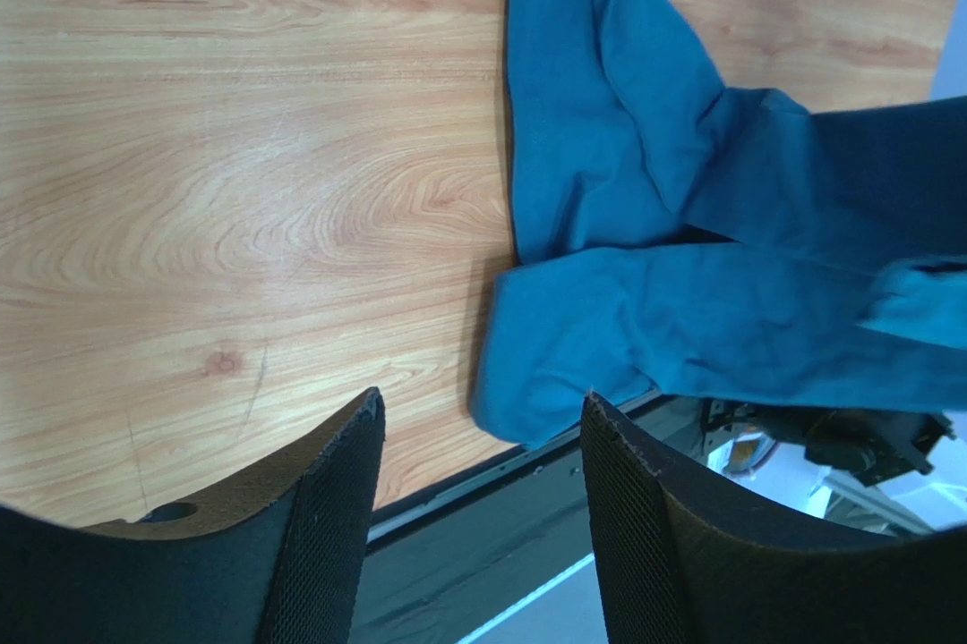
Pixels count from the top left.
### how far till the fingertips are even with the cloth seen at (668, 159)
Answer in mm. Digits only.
242

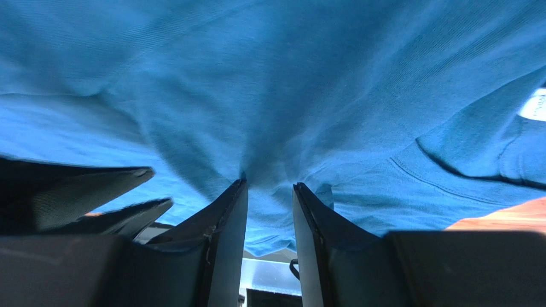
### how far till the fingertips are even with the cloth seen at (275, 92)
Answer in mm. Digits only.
18

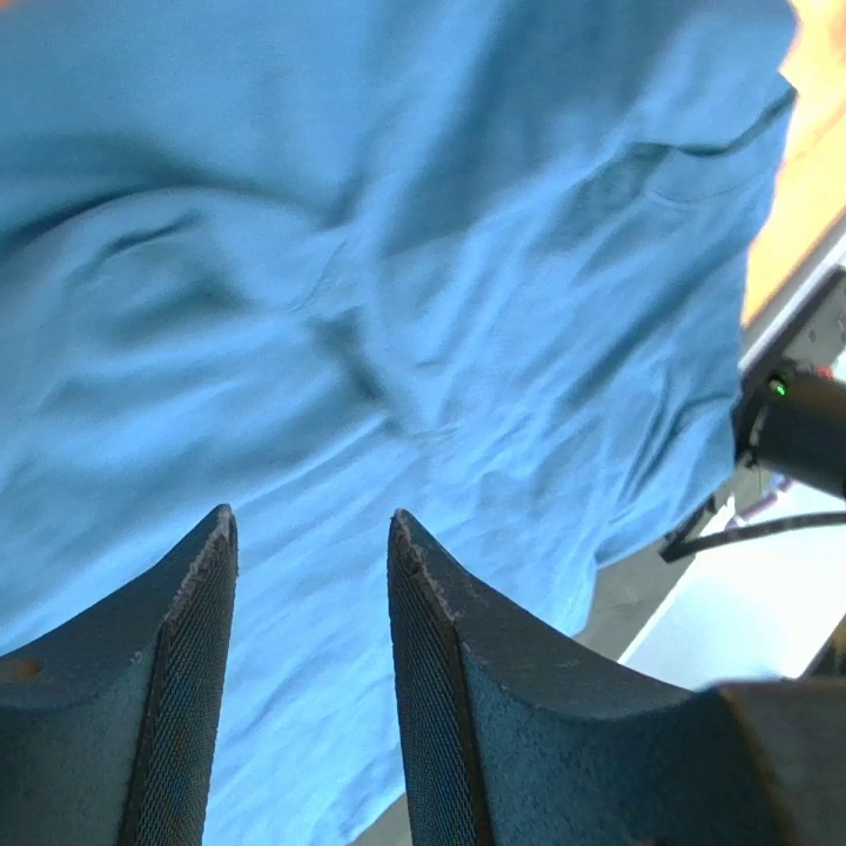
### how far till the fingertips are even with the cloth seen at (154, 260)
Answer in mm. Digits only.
74

